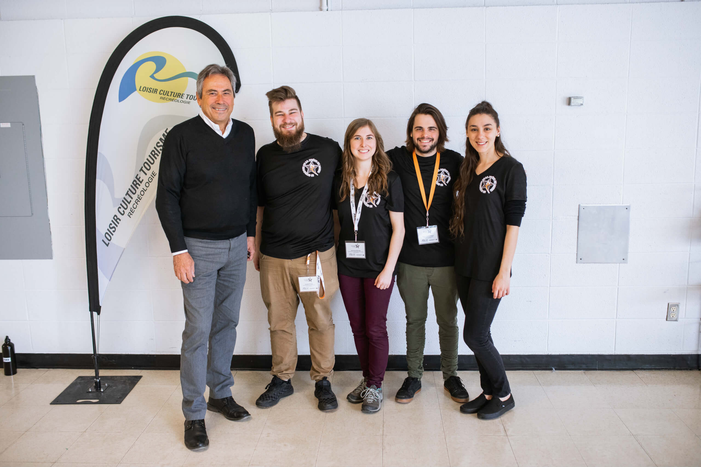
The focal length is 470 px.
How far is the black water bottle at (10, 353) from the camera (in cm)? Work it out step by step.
Edges: (6, 335), (11, 375)
Real size ≈ 27.8 cm
Apparent size = √((11 - 6)² + (375 - 335)²) = 40 px
Distance = focal length · real size / apparent size = 470 · 27.8 / 40 = 326.6 cm
